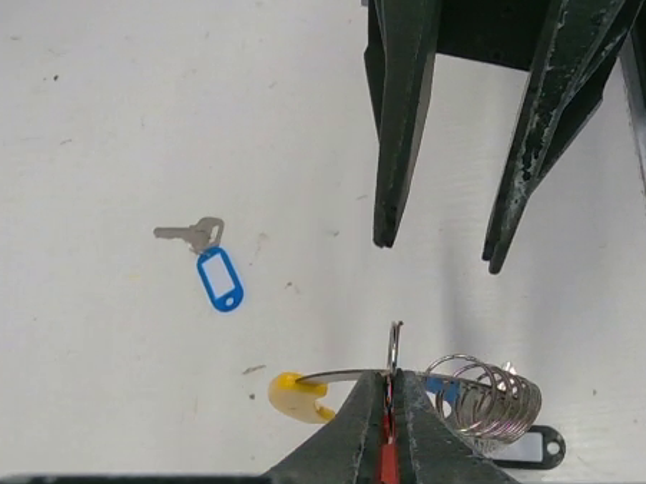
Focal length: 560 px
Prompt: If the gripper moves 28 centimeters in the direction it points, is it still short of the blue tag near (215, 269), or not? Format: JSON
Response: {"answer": false}

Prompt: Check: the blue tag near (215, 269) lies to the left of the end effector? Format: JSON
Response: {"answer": true}

